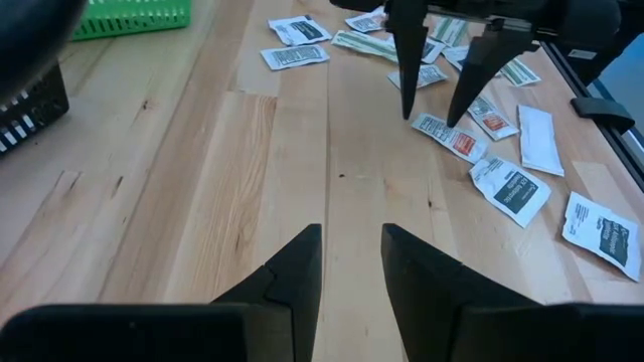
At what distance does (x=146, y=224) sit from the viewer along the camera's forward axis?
0.199 m

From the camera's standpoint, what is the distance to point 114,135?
23.7cm

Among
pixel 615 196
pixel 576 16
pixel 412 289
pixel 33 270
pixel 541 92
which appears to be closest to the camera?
pixel 412 289

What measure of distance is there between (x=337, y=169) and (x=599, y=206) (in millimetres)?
213

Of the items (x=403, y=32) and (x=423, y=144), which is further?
(x=423, y=144)

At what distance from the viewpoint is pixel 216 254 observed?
0.195 meters

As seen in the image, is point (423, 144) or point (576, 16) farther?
point (423, 144)

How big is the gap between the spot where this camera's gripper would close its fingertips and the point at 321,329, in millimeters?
92

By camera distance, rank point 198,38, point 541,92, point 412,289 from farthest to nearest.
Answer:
point 541,92
point 198,38
point 412,289

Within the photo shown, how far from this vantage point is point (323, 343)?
0.570 ft

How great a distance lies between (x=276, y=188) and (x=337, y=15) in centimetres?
26.2

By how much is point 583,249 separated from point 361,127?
0.188 meters

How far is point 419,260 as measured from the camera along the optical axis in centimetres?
7.7

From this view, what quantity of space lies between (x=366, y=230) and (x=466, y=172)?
0.105 meters

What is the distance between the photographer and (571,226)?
0.796 ft

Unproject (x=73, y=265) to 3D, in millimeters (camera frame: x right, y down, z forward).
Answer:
(-139, 46, 179)

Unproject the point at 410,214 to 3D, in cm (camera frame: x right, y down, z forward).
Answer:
(6.1, 2.2, 23.1)

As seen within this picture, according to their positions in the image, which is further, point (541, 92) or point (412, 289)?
point (541, 92)

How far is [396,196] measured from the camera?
0.784 feet

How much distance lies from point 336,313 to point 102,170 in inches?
7.10

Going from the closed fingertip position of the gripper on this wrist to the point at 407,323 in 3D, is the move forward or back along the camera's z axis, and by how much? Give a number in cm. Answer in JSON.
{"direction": "back", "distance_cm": 2.6}

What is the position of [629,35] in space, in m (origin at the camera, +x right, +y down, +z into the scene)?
(0.493, -0.240, 0.522)

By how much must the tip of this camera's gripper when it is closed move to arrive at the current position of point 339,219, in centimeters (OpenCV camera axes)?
(0.0, 0.5, 11.1)

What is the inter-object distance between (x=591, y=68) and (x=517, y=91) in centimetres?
35.9

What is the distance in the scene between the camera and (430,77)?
333 mm

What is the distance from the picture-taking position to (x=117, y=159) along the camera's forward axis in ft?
0.738

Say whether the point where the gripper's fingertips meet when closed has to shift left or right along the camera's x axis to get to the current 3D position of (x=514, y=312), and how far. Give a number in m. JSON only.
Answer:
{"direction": "right", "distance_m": 0.016}
